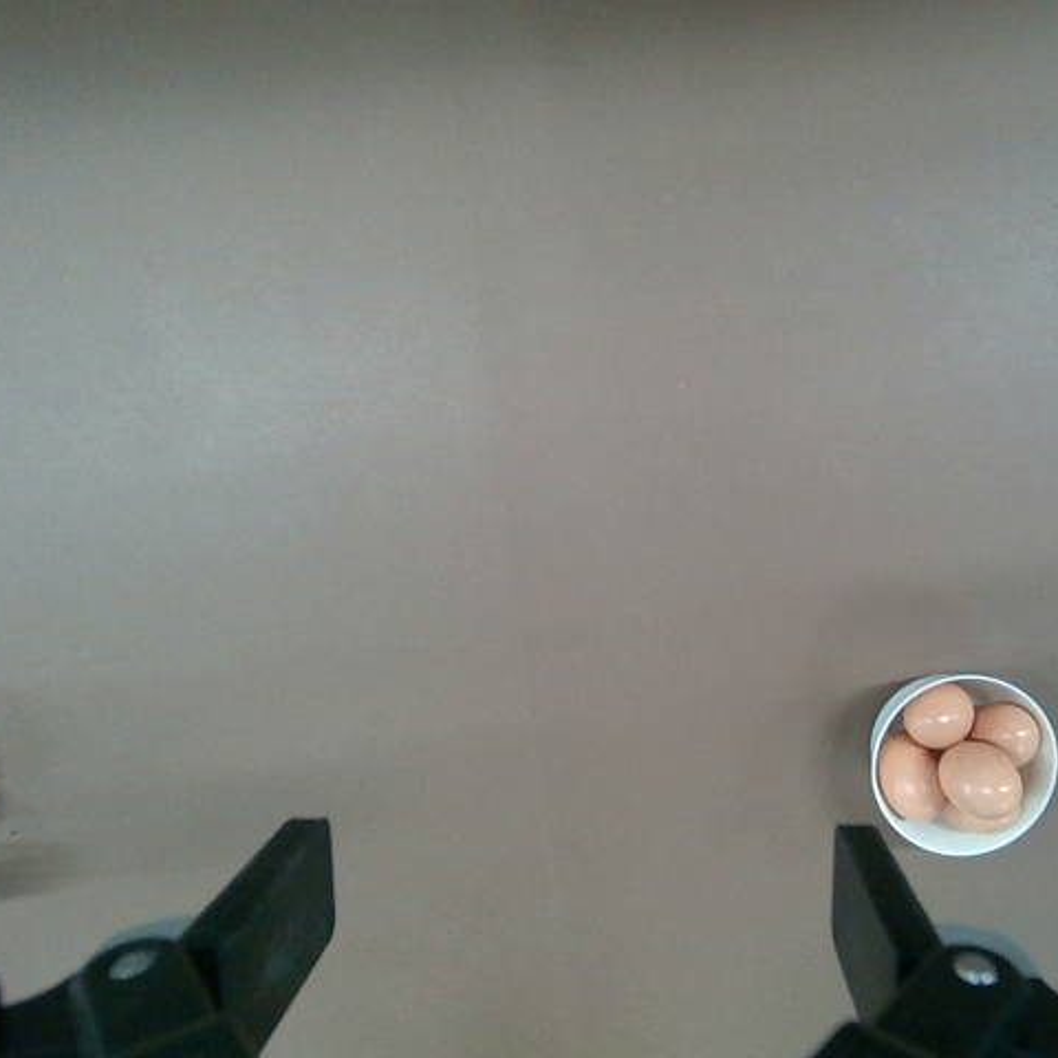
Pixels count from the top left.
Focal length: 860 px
Estimate the distance from the camera to the bowl. 21.2 in
Length of the egg located at 909,776 (longest side)? 2.1 in
Can I get the width of the egg located at 909,776? 1.4 in
What is the true 3D distance from the egg located at 909,776 to the bowl located at 933,836? 1.7 in
